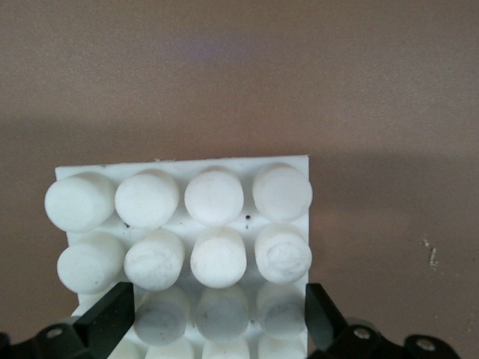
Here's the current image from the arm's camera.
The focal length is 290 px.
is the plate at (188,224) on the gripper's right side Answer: no
